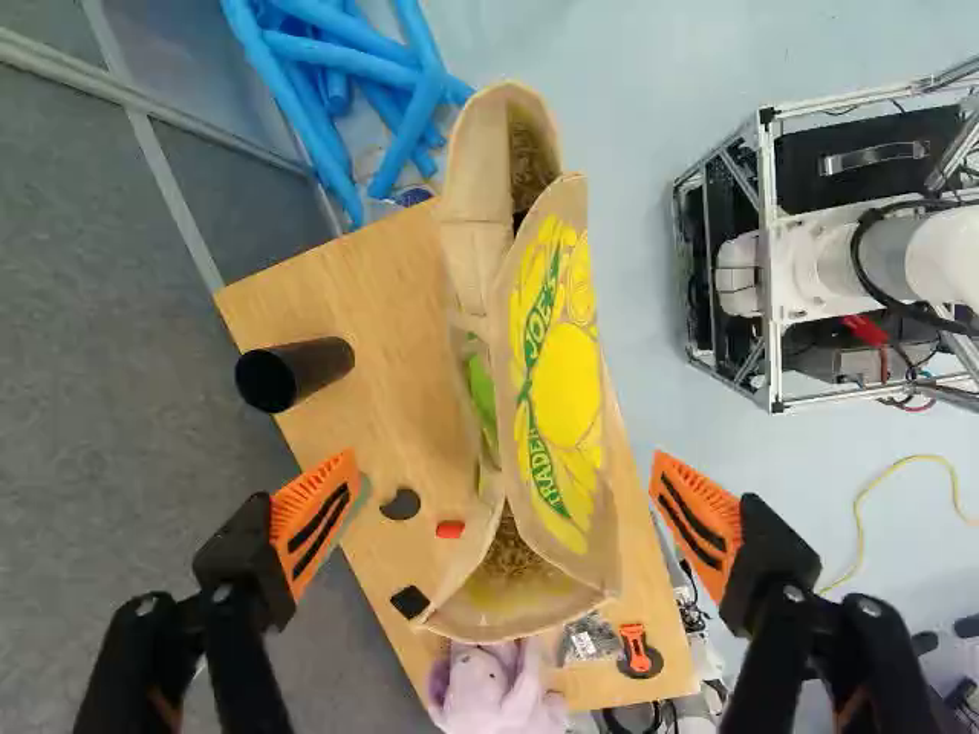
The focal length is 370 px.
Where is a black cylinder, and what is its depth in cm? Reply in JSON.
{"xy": [277, 378], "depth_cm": 54.0}
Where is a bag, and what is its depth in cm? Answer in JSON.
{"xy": [559, 505], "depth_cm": 40.6}
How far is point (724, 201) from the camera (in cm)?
84.8
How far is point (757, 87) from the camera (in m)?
1.04
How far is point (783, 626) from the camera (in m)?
0.10
